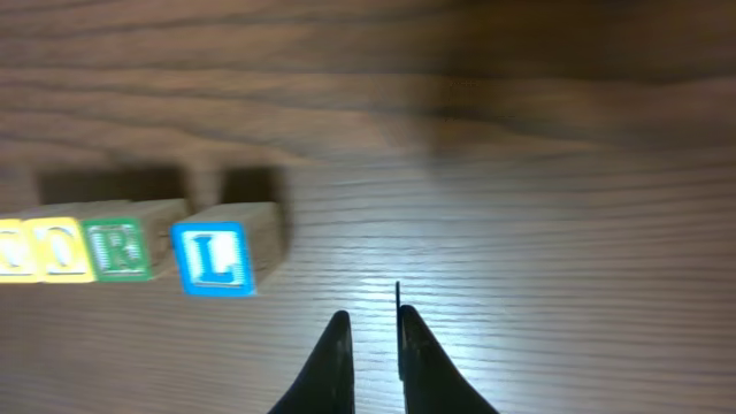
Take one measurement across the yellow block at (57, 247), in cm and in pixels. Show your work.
Real size: about 2.9 cm
Opposite edges: (50, 217), (67, 282)
Size in pixels = sqrt((67 - 50)^2 + (282 - 217)^2) = 67 px
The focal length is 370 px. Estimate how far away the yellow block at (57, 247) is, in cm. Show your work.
Distance from the camera = focal length * real size / size in pixels = 370 * 2.9 / 67 = 16.0 cm
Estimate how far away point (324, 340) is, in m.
0.078
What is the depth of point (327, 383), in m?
0.062
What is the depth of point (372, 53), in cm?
14.0
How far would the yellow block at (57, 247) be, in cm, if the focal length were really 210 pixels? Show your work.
Distance from the camera = focal length * real size / size in pixels = 210 * 2.9 / 67 = 9.1 cm
